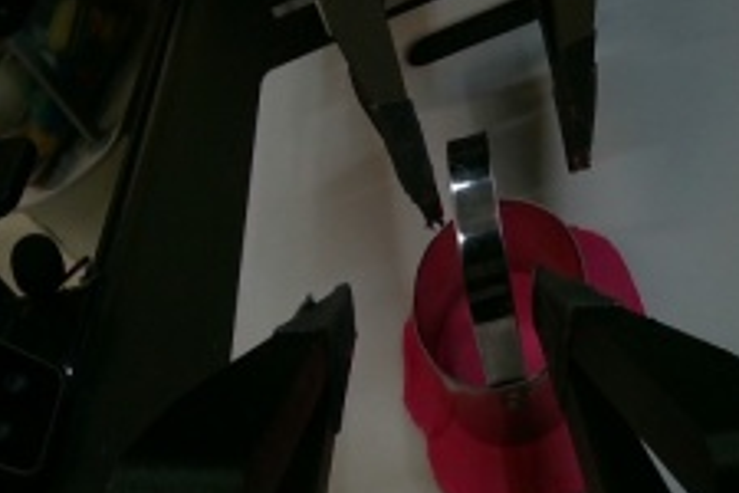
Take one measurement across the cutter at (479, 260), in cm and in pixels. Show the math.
Real span ≈ 1.0 cm
Edges: (464, 263), (503, 256)
Span in the image = √((503 − 464)² + (263 − 256)²) = 40 px
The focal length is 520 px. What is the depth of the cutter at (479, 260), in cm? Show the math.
Depth = focal length × real span / span in the image = 520 × 1.0 / 40 = 13.0 cm
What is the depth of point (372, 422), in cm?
20.6
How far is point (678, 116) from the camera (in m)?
0.23
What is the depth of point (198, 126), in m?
0.35
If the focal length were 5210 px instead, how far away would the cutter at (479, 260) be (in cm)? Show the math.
Depth = focal length × real span / span in the image = 5210 × 1.0 / 40 = 130.2 cm
